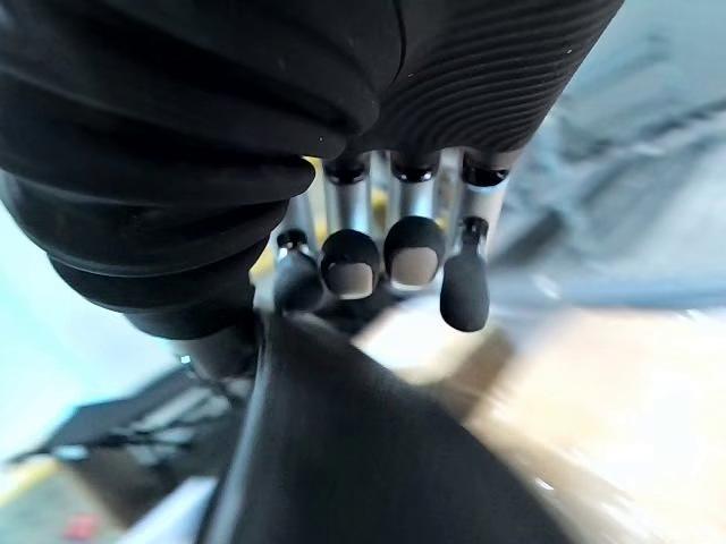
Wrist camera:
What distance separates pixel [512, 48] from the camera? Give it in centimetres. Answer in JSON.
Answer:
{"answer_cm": 6.7}
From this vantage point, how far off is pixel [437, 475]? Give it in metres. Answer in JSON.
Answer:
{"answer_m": 0.091}
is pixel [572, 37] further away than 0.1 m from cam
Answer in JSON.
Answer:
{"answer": false}
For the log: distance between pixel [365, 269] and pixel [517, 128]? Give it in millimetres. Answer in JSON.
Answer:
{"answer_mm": 61}
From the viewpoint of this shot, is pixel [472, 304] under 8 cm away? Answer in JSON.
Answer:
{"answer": false}
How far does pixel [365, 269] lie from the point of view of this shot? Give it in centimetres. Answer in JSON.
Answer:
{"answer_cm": 12.0}
